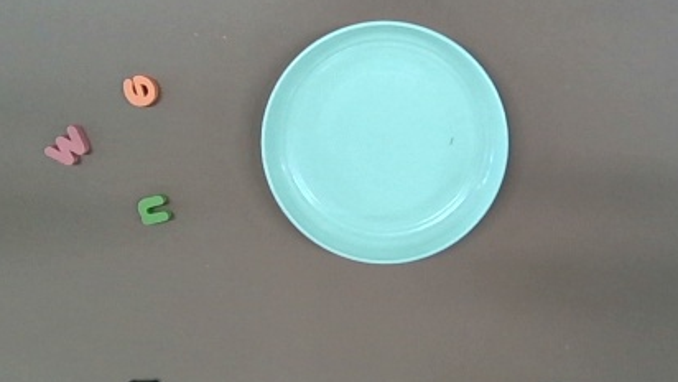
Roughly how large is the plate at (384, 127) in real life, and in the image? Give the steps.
Real size ≈ 19.8 cm
Edges: (262, 142), (507, 142)
Size in the image = 507 − 262 = 245 px
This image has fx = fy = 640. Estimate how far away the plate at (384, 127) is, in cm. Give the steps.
Distance from the camera = focal length × real size / size in the image = 640 × 19.8 / 245 = 51.7 cm
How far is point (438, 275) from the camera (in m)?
0.57
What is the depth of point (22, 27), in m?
0.52
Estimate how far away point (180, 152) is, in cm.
54.2
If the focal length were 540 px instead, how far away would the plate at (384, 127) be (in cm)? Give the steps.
Distance from the camera = focal length × real size / size in the image = 540 × 19.8 / 245 = 43.6 cm
